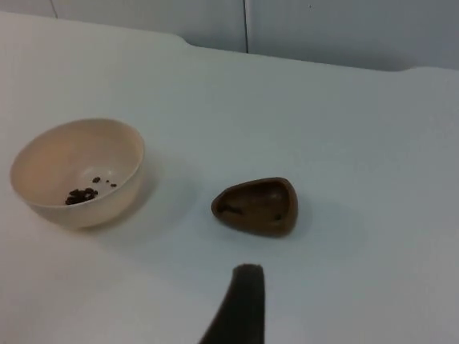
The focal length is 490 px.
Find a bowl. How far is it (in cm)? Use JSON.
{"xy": [81, 152], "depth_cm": 60.1}
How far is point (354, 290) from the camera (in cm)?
46.6
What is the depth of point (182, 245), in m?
0.522
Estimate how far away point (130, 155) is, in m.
0.585
